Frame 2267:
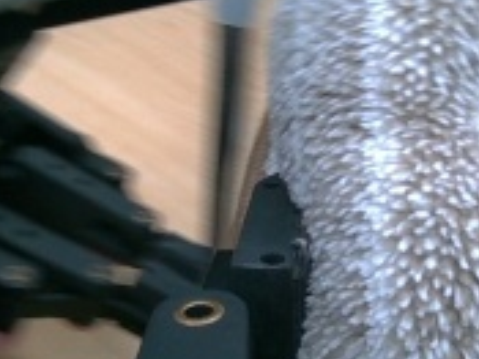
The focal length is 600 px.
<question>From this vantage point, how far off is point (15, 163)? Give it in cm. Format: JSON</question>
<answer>{"result_cm": 20.3}</answer>
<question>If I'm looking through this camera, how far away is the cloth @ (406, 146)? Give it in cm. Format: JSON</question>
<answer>{"result_cm": 8.2}</answer>
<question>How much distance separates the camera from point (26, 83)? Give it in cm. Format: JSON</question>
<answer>{"result_cm": 46.9}</answer>
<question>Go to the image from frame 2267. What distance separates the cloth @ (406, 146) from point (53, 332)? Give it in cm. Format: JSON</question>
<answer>{"result_cm": 23.1}</answer>
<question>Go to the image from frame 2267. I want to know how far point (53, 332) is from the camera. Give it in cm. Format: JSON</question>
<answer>{"result_cm": 27.5}</answer>
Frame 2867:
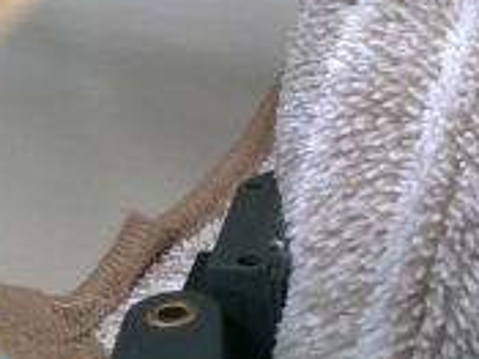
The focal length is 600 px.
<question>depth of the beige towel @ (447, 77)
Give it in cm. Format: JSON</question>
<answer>{"result_cm": 8.5}</answer>
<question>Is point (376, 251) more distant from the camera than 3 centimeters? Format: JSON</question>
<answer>{"result": true}</answer>
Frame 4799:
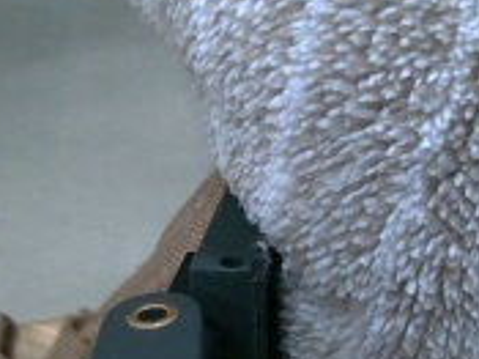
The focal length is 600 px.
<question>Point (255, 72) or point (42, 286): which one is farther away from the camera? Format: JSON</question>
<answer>{"result": "point (42, 286)"}</answer>
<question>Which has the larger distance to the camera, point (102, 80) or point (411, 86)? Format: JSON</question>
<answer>{"result": "point (102, 80)"}</answer>
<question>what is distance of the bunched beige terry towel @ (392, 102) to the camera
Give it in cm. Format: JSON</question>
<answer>{"result_cm": 7.5}</answer>
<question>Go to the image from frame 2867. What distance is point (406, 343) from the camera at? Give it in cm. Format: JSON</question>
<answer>{"result_cm": 7.0}</answer>
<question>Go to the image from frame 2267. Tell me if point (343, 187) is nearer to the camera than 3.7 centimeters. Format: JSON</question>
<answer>{"result": false}</answer>
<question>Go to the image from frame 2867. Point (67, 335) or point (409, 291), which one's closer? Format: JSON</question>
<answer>{"result": "point (409, 291)"}</answer>
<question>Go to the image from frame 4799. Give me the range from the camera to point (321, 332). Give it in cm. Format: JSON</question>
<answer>{"result_cm": 8.1}</answer>
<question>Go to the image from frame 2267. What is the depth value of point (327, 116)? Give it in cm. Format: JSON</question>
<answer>{"result_cm": 8.8}</answer>
